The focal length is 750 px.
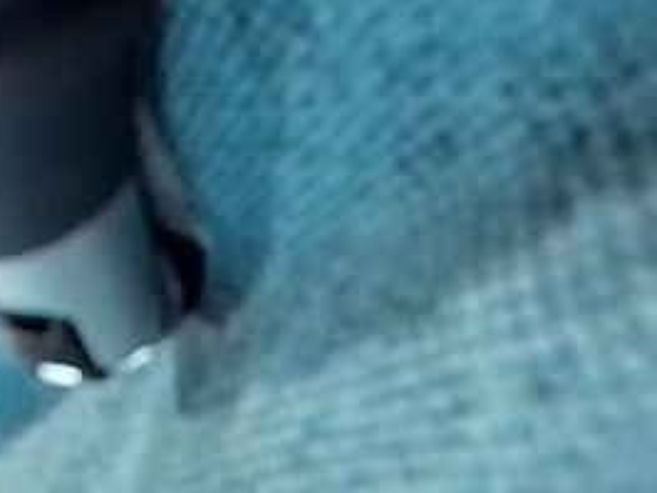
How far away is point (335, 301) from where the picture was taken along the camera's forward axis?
0.242 ft

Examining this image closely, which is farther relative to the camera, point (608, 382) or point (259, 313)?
point (259, 313)

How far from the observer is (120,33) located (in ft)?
0.21

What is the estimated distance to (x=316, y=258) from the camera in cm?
7.5

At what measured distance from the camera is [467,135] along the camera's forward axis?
0.214ft

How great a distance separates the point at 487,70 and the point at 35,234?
1.82 inches

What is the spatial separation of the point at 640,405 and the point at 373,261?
2.4 centimetres

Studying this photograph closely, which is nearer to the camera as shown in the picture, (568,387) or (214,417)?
(568,387)

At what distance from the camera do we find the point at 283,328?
0.08 m

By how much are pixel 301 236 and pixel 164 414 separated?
0.093ft

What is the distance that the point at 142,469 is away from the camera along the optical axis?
86 mm

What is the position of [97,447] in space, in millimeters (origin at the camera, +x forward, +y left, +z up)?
(94, 29, -26)

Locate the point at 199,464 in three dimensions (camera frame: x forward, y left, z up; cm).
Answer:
(8.1, 1.4, -2.3)

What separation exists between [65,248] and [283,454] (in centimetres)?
3.0

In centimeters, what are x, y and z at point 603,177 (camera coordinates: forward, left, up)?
(6.1, -2.0, 0.5)

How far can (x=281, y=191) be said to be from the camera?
7.5 cm

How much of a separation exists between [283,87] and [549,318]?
29 millimetres

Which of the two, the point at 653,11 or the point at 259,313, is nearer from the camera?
the point at 653,11

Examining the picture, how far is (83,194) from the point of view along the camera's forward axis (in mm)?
74

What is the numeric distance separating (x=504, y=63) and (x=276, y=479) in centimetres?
4.3

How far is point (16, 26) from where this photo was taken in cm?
5.8
